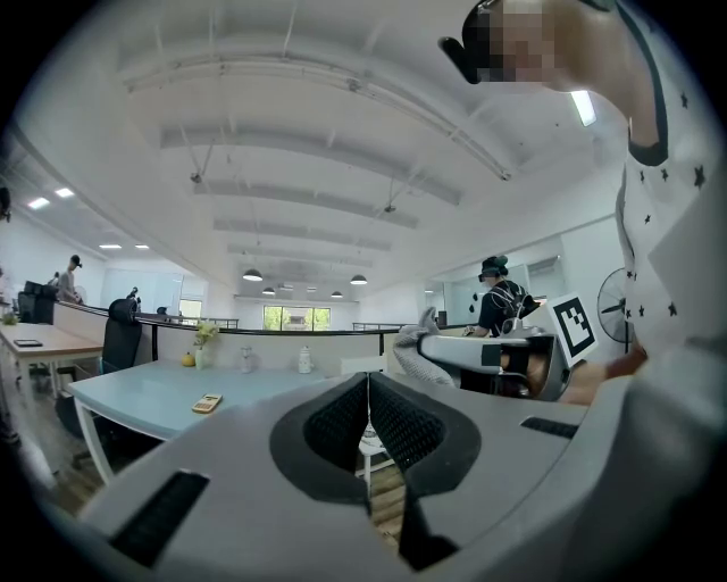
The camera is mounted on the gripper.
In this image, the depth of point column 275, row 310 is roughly 554 centimeters.
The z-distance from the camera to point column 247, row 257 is 525 centimeters.
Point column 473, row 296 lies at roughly 458 centimeters from the camera.
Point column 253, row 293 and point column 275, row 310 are 114 centimeters apart.
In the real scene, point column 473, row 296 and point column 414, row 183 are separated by 365 centimeters, point to point.
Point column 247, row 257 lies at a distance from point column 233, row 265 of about 64 centimeters.
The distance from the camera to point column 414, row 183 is 273 centimeters.
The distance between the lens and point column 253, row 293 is 567 centimeters.
